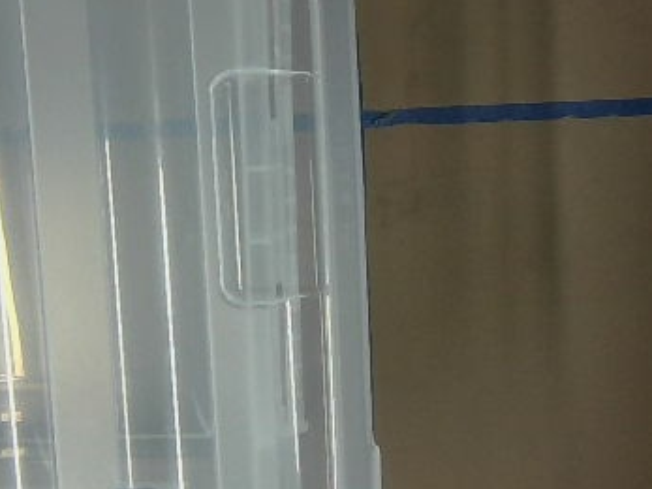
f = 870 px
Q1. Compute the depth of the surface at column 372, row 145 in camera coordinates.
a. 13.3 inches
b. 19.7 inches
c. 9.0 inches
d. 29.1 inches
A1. b. 19.7 inches

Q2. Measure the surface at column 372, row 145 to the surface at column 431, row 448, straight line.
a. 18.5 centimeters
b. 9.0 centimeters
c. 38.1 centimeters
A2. a. 18.5 centimeters

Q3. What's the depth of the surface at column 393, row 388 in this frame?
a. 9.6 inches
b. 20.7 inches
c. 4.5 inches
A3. b. 20.7 inches

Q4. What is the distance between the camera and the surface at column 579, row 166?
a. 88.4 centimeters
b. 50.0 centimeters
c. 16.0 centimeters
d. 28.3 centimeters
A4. b. 50.0 centimeters

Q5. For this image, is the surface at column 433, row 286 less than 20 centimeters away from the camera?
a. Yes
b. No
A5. b. No

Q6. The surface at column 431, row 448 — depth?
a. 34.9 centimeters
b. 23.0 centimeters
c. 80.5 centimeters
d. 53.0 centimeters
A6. d. 53.0 centimeters

